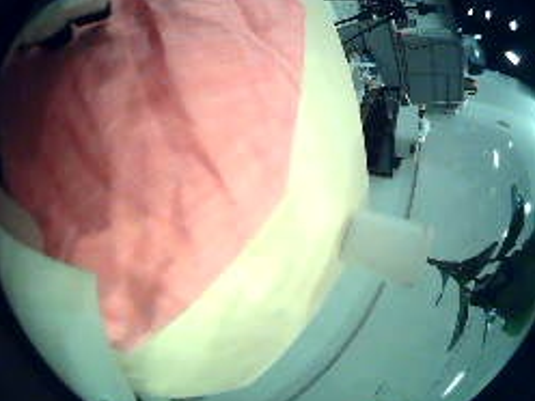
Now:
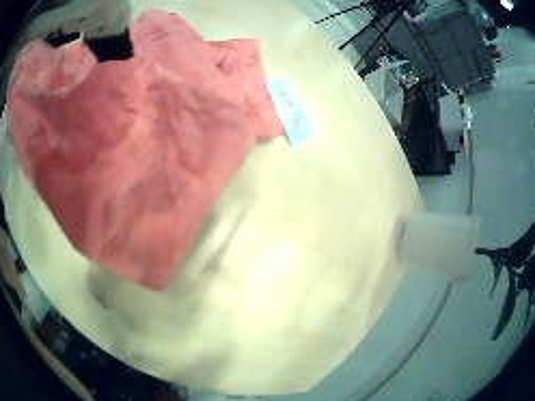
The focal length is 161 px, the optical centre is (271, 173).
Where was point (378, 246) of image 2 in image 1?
[325, 244]
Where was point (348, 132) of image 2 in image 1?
[319, 102]
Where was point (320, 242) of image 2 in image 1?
[260, 244]
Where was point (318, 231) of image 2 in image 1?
[259, 229]
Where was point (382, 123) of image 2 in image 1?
[354, 108]
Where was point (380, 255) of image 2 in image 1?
[325, 253]
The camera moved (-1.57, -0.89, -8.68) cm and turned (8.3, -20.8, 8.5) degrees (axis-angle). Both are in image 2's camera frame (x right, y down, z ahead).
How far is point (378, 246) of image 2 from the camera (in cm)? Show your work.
Same point in image 1: (325, 244)
Lens distortion: too large to triangulate
Depth by eye ≈ 30.7 cm
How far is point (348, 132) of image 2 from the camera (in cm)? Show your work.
Same point in image 1: (319, 102)
Lens distortion: too large to triangulate
Depth by eye ≈ 27.1 cm
